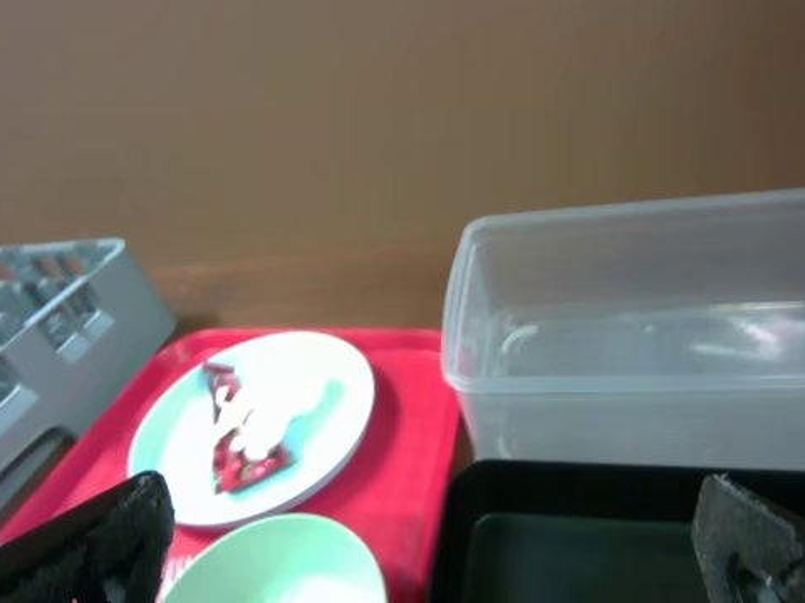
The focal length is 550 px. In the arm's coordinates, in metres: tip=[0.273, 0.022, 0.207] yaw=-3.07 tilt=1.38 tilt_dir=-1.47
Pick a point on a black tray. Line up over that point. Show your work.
Black tray: at (562, 533)
Going straight down, the gripper lands: below the picture
Error right in the picture: about 0.041 m
Error up in the picture: about 0.119 m
Picture right, in the arm's axes = (cos(yaw), sin(yaw)) = (cos(-3.07), sin(-3.07)) = (-0.997, -0.072)
Picture up, in the arm's axes = (-sin(yaw), cos(yaw)) = (0.072, -0.997)
Move = error right * picture right + error up * picture up = 0.041 * (-0.997, -0.072) + 0.119 * (0.072, -0.997) = (-0.032, -0.122) m
Goal = tip + move = (0.273, 0.022) + (-0.032, -0.122) = (0.241, -0.100) m
Length of the move = sqrt((-0.032)^2 + (-0.122)^2) = 0.126 m
Lined up before the move (within 0.02 m)? 0.126 >= 0.02, so no
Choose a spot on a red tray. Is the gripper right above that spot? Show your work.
Red tray: at (383, 494)
Going straight down, the gripper lands: below the picture
Error right in the picture: about -0.068 m
Error up in the picture: about 0.157 m
Picture right, in the arm's axes = (cos(yaw), sin(yaw)) = (cos(-3.07), sin(-3.07)) = (-0.997, -0.072)
Picture up, in the arm's axes = (-sin(yaw), cos(yaw)) = (0.072, -0.997)
Move = error right * picture right + error up * picture up = -0.068 * (-0.997, -0.072) + 0.157 * (0.072, -0.997) = (0.079, -0.152) m
Goal = tip + move = (0.273, 0.022) + (0.079, -0.152) = (0.352, -0.130) m
Length of the move = sqrt(0.079^2 + (-0.152)^2) = 0.171 m
Lined up (within 0.02 m)? 0.171 >= 0.02, so no
